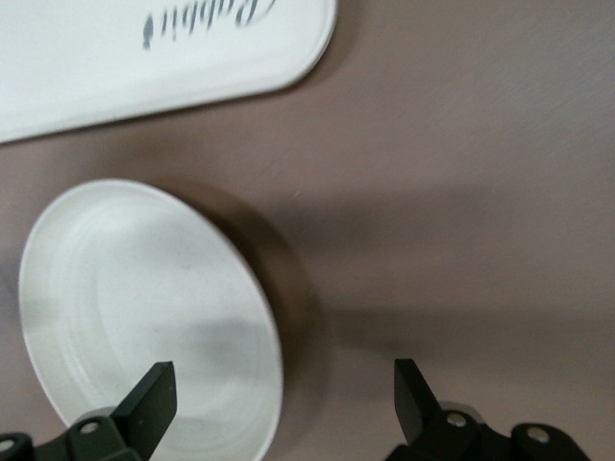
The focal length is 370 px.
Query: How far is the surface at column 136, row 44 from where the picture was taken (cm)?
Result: It's roughly 20.7 centimetres from the lens.
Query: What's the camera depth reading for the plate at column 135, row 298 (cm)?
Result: Depth: 24.8 centimetres.
